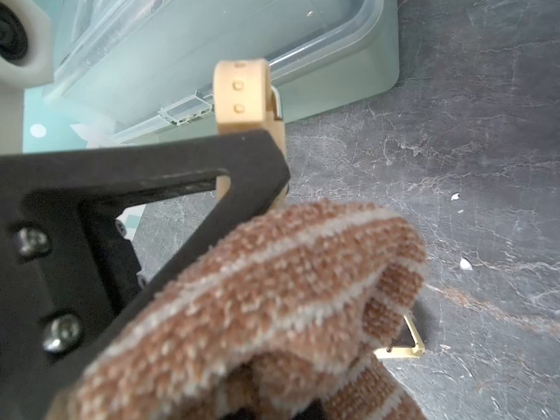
Measured from the camera, the spot at pixel (424, 19) sits behind the spot at pixel (511, 241) by 3.6 cm.
Measured from the camera, the spot at pixel (437, 368) sits behind the spot at pixel (253, 383) by 15.5 cm.
The distance from the camera to the spot at pixel (516, 401) comes out to 19.5 cm.
As far as I can tell, the spot at pixel (379, 135) is 24.9 cm from the camera.
Relative to the camera, the spot at pixel (545, 403) sits at a depth of 18.9 cm.
The estimated distance from the spot at pixel (253, 383) to the spot at pixel (379, 135) is 22.9 cm.
